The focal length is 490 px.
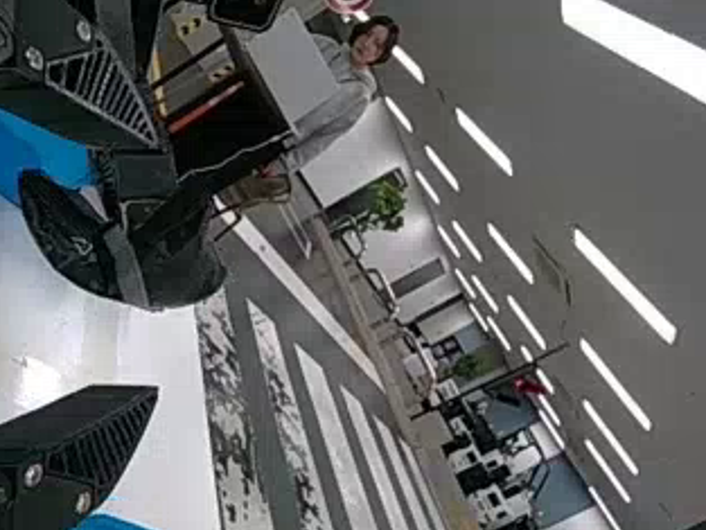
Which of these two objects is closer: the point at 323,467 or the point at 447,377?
the point at 323,467

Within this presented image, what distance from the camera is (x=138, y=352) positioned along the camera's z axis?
0.55 m

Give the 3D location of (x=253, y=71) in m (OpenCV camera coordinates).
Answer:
(-0.396, -0.769, 1.915)

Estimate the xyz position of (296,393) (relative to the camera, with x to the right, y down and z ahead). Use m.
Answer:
(-0.401, 0.901, 3.419)

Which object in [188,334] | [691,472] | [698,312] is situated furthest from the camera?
[691,472]

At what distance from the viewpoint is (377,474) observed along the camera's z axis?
4299 mm

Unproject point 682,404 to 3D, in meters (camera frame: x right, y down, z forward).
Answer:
(3.007, 1.283, 4.618)

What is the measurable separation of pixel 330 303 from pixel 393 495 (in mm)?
2843

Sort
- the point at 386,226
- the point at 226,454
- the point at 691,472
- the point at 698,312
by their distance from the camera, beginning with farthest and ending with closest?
the point at 386,226
the point at 691,472
the point at 698,312
the point at 226,454

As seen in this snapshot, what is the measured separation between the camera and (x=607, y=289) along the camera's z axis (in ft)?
16.12

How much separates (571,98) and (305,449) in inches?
125.82

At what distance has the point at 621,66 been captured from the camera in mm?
3050

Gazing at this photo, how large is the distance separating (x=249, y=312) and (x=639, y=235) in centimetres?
298.7

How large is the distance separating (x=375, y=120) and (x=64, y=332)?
825.1 cm

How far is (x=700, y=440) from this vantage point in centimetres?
465.4

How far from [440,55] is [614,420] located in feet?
17.89

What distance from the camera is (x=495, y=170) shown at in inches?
243.85

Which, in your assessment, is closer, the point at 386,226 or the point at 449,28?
the point at 449,28

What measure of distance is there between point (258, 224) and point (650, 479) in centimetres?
617.5

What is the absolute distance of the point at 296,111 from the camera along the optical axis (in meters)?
1.97

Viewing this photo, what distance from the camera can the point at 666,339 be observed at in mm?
4110

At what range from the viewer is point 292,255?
596.3cm

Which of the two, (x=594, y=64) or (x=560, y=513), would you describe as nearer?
(x=594, y=64)
